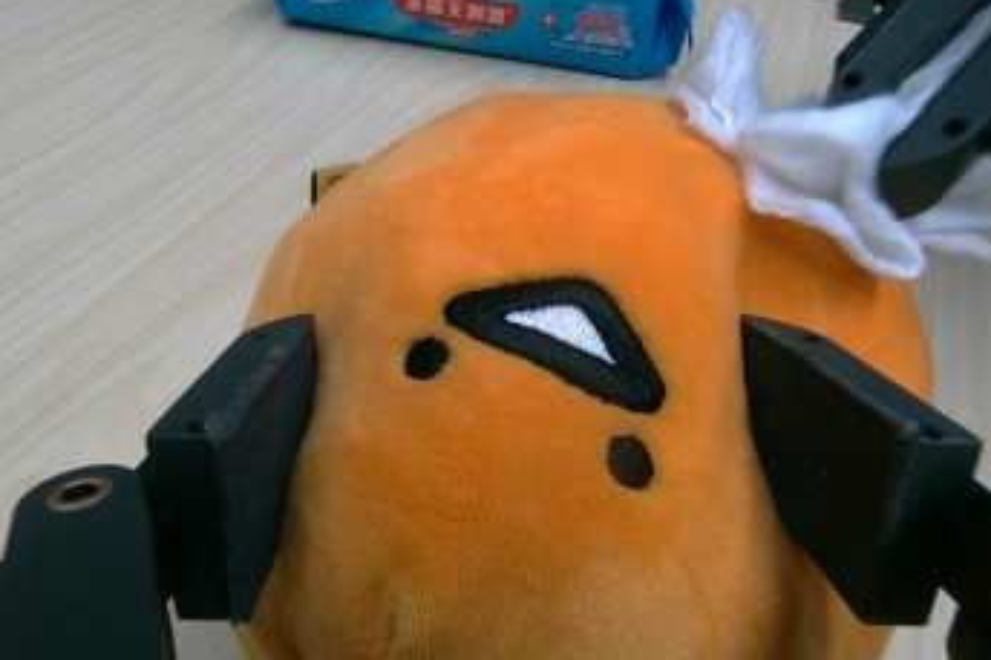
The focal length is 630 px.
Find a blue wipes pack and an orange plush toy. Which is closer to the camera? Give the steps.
Blue wipes pack: at (589, 18), depth ~ 28.2 cm
Orange plush toy: at (531, 266), depth ~ 8.2 cm
Comparison: 8.2 < 28.2
Closer: orange plush toy
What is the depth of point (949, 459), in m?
0.063
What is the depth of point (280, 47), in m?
0.304
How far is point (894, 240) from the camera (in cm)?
9.8
